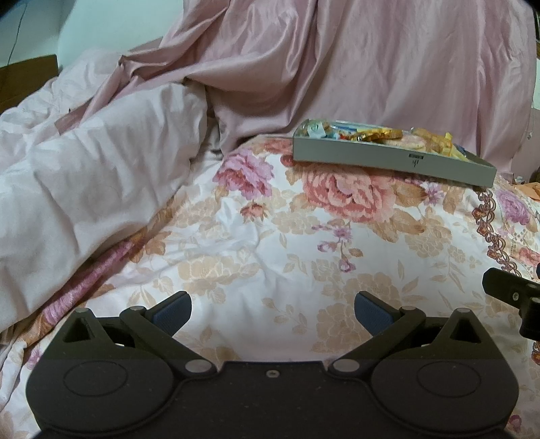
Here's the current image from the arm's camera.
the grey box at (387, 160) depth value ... 12.7 inches
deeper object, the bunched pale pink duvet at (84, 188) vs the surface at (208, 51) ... the surface at (208, 51)
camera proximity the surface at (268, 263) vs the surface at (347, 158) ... the surface at (268, 263)
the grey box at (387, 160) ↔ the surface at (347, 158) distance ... 2.3 inches
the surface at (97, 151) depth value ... 8.8 inches
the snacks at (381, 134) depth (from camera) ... 15.0 inches
